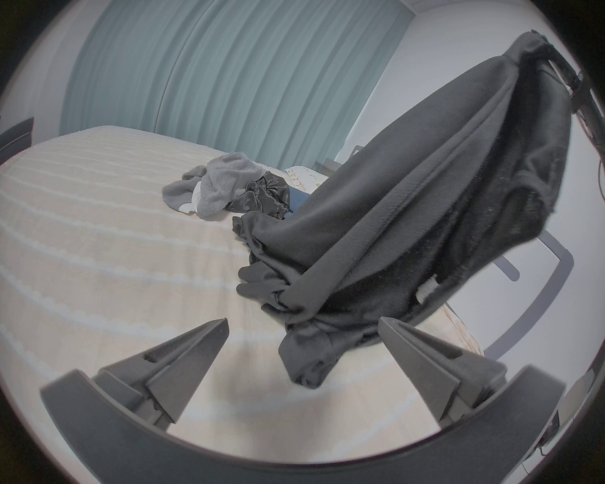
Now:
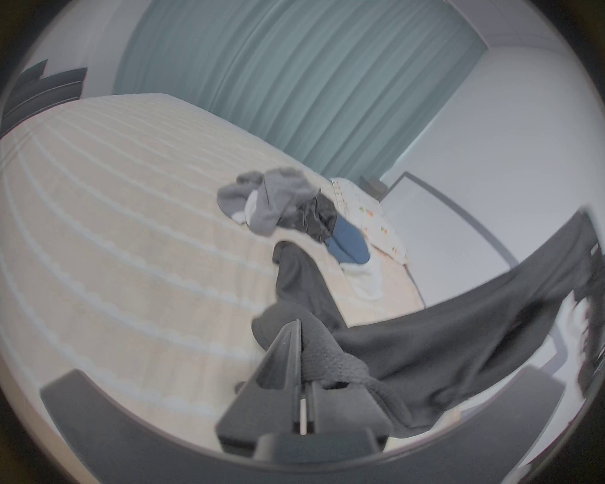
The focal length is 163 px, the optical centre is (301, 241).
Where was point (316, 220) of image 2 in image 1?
[269, 197]
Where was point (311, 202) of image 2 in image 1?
[260, 181]
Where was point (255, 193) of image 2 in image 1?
[199, 182]
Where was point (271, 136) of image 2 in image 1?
[219, 143]
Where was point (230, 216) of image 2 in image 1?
[177, 209]
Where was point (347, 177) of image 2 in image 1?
[301, 164]
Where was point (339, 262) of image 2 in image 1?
hidden
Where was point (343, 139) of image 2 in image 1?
[290, 130]
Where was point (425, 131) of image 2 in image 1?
[367, 104]
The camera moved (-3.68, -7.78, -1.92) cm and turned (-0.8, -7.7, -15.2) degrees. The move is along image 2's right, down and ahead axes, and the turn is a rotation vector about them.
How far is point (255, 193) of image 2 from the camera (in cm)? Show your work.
Match in image 1: (199, 182)
Lens distortion: too large to triangulate
Estimated depth ≈ 37.5 cm
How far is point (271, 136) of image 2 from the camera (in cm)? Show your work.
Match in image 1: (219, 143)
Lens distortion: too large to triangulate
Estimated depth ≈ 126.7 cm
